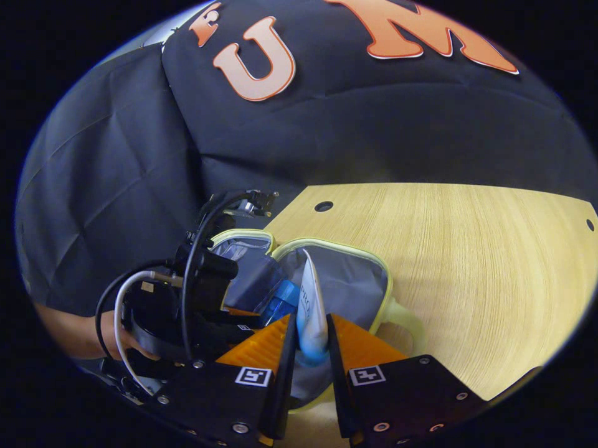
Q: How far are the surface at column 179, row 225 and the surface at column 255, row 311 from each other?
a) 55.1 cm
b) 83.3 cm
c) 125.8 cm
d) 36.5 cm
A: a
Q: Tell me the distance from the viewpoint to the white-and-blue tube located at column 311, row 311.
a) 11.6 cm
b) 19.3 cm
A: a
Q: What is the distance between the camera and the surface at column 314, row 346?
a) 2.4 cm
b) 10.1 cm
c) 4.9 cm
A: b
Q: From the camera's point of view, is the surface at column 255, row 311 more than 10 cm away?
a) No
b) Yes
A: b
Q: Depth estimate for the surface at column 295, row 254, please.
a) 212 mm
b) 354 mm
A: b
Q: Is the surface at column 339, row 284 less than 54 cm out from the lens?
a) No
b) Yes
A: b
